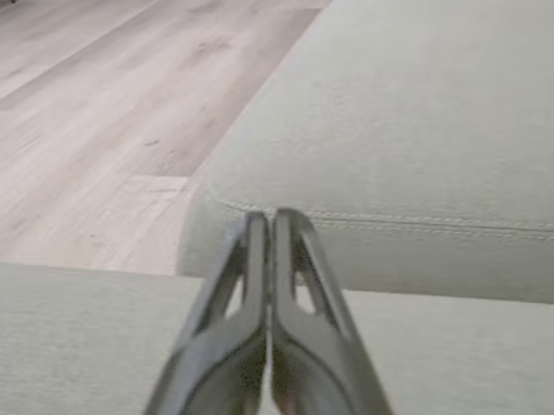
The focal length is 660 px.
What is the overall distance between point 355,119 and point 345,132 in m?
0.02

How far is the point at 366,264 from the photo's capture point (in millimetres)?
470

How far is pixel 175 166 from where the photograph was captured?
1.30m

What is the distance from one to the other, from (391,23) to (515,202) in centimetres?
37.6

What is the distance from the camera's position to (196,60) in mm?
1866

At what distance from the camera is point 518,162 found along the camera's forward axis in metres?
0.47

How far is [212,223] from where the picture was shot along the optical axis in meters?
0.51

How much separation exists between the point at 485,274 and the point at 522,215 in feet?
0.15

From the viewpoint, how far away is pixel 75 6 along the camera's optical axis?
2664 millimetres

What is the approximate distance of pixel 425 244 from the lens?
0.46 m

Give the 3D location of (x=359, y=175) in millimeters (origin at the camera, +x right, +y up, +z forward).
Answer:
(62, 24, 494)

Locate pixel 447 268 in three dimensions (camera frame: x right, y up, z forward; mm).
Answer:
(116, -42, 454)

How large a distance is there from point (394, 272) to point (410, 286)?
14mm

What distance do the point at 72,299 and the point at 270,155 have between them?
22.3 centimetres

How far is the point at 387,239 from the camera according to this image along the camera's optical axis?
46.6 cm

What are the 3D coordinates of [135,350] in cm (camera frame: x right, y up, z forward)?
(-6.7, -6.7, 31.2)

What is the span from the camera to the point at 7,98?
1767 millimetres
